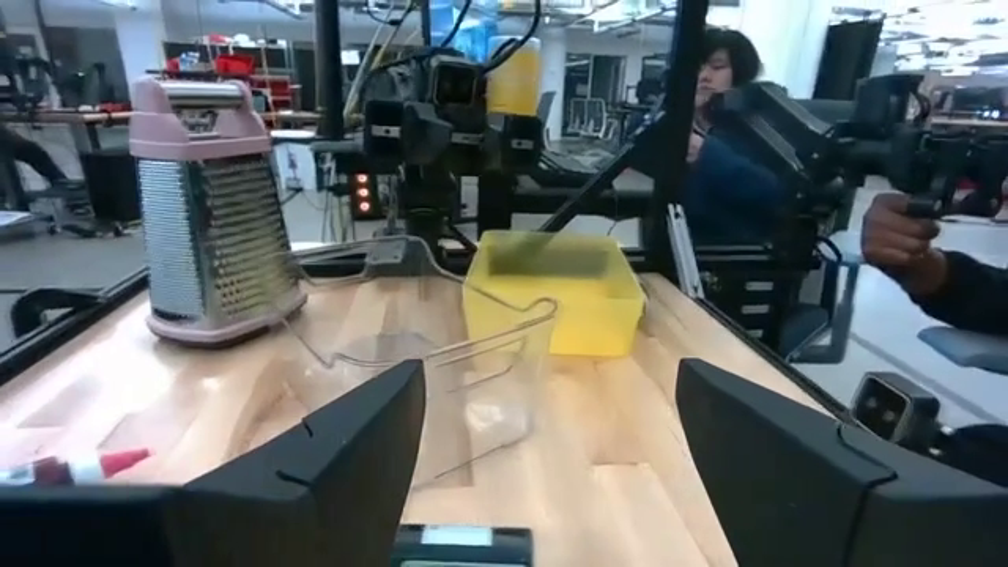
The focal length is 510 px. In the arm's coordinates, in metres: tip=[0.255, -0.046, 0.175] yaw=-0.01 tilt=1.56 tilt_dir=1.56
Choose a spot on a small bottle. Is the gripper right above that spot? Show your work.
Small bottle: at (54, 471)
Going straight down, the gripper lands: below the picture
Gap right in the picture ≈ -0.279 m
Gap up in the picture ≈ 0.150 m
Picture right, in the arm's axes = (cos(yaw), sin(yaw)) = (cos(-0.01), sin(-0.01)) = (1.000, -0.010)
Picture up, in the arm's axes = (-sin(yaw), cos(yaw)) = (0.010, 1.000)
Move = gap right × picture right + gap up × picture up = -0.279 × (1.000, -0.010) + 0.150 × (0.010, 1.000) = (-0.278, 0.153) m
Goal = tip + move = (0.255, -0.046) + (-0.278, 0.153) = (-0.023, 0.107) m
Distance to move = √((-0.278)² + 0.153²) = 0.317 m
Lined up (within 0.02 m)? 0.317 ≥ 0.02, so no
